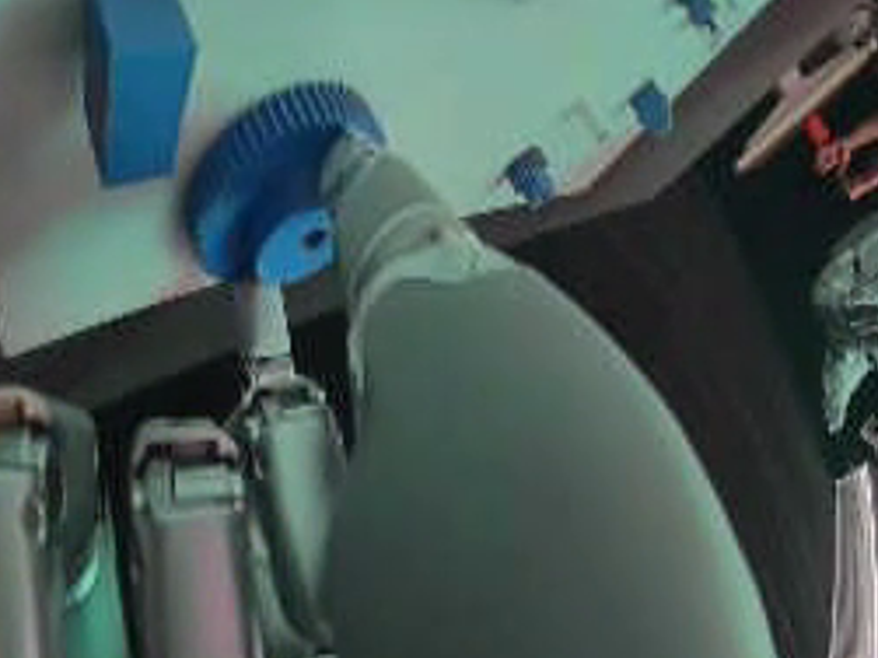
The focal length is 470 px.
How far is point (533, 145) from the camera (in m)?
0.225
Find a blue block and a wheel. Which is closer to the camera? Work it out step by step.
Blue block: pixel (138, 61), depth ≈ 5.1 cm
Wheel: pixel (281, 180), depth ≈ 11.3 cm
Depths: 5.1 < 11.3
Closer to the camera: blue block
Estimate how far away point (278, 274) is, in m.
0.134
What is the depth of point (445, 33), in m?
0.119
